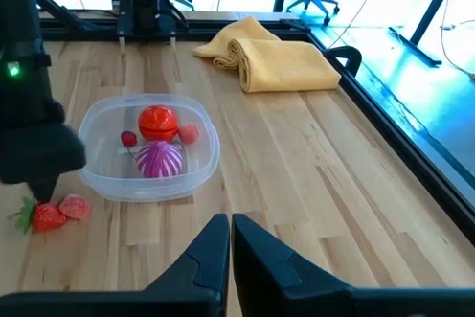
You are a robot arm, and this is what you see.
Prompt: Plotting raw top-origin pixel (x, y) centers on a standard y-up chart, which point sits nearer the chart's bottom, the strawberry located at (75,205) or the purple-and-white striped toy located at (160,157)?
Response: The purple-and-white striped toy.

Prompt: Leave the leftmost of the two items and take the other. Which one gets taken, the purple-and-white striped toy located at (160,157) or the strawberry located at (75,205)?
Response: The purple-and-white striped toy.

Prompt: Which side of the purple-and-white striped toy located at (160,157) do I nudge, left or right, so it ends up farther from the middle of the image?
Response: Right.

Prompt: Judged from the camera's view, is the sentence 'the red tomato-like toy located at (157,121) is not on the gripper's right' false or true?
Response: True.

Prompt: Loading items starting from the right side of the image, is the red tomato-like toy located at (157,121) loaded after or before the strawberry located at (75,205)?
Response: Before.

